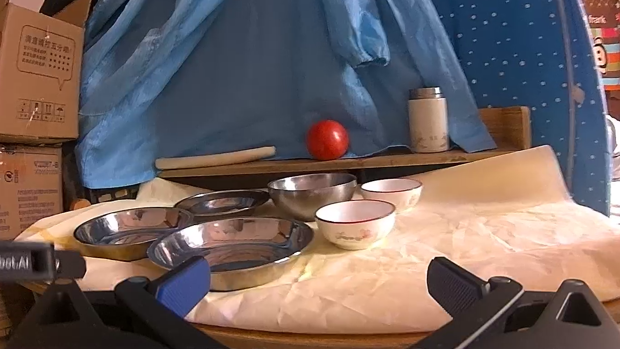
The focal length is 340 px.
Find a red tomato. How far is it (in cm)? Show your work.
Pixel: (327, 140)
Edge pixels: (306, 143), (348, 137)
Size in the image = sqrt((348 - 306)^2 + (143 - 137)^2) = 42 px
Actual size: about 7.2 cm
Depth = focal length * actual size / size in the image = 340 * 7.2 / 42 = 58.3 cm
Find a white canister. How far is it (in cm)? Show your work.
Pixel: (427, 120)
Edge pixels: (425, 87), (431, 153)
Size in the image = sqrt((431 - 425)^2 + (153 - 87)^2) = 66 px
Actual size: about 11.1 cm
Depth = focal length * actual size / size in the image = 340 * 11.1 / 66 = 57.2 cm
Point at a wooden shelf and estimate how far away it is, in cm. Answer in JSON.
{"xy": [360, 159], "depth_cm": 55.9}
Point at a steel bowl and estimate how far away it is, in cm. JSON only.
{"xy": [311, 193], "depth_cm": 43.9}
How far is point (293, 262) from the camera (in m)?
0.29
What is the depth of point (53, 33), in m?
0.38
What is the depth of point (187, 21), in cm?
49.9
